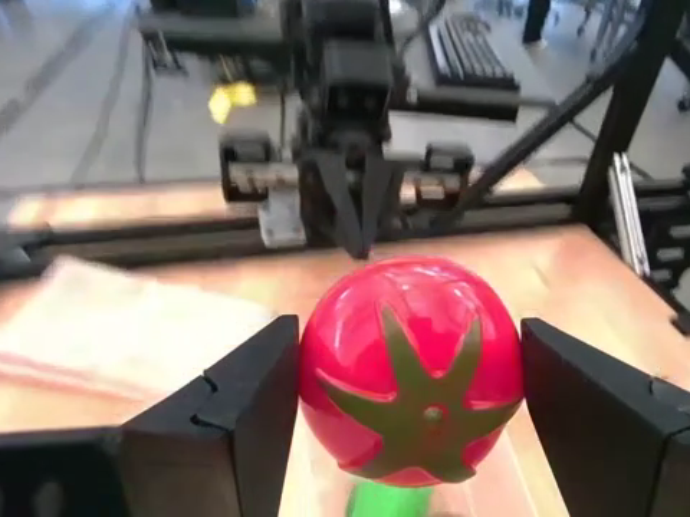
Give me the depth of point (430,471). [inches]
3.9 inches.
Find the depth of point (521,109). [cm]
86.3 centimeters.
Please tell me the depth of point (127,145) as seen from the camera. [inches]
110.0 inches.
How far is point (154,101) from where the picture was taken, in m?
2.969 meters.
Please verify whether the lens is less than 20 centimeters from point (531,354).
Yes.
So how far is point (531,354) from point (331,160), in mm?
245 millimeters.
